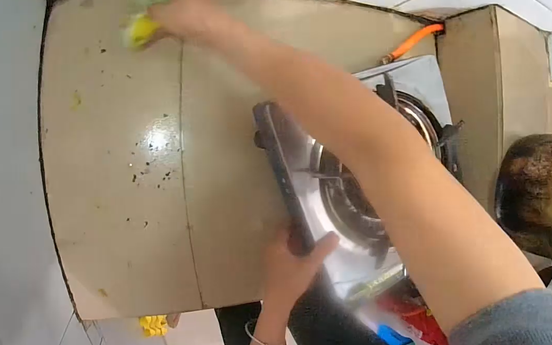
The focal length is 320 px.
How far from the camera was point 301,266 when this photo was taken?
0.404 meters

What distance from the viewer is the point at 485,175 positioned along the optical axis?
0.450 metres

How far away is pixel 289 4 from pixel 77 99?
14.07 inches

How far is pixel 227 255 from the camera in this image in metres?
0.483

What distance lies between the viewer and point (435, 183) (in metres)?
0.200

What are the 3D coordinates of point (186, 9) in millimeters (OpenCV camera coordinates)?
(-107, -176, 312)

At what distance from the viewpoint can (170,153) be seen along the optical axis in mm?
444

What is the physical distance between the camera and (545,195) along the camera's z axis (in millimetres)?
328

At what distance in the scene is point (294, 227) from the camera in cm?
42.4

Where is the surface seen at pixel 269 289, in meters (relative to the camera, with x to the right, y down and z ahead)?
(-0.013, 0.153, 0.403)

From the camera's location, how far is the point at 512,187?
38.8cm

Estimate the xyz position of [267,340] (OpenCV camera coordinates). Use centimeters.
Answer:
(-2.1, 22.1, 38.3)

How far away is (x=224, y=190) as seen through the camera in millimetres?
472
